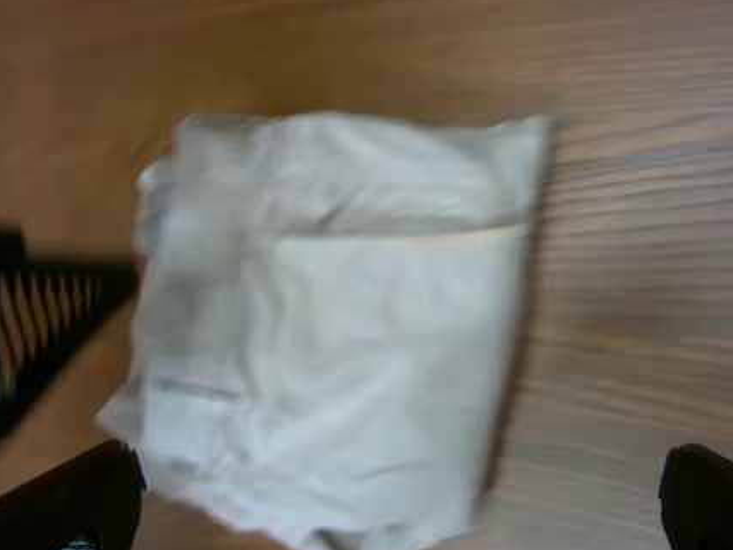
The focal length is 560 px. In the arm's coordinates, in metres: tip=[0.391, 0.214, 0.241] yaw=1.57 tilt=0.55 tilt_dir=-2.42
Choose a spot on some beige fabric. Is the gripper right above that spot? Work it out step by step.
Beige fabric: at (299, 200)
Going straight down, the gripper lands at: (561, 319)
Offset right in the image ≈ -0.131 m
Offset up in the image ≈ 0.066 m
Image right, in the arm's axes = (cos(yaw), sin(yaw)) = (cos(1.57), sin(1.57)) = (0.001, 1.000)
Image up, in the arm's axes = (-sin(yaw), cos(yaw)) = (-1.000, 0.001)
Move = offset right · image right + offset up · image up = -0.131 · (0.001, 1.000) + 0.066 · (-1.000, 0.001) = (-0.066, -0.131) m
Target = tip + move = (0.391, 0.214) + (-0.066, -0.131) = (0.325, 0.083) m
Distance to move = √((-0.066)² + (-0.131)²) = 0.147 m
Lined up (within 0.02 m)? 0.147 ≥ 0.02, so no
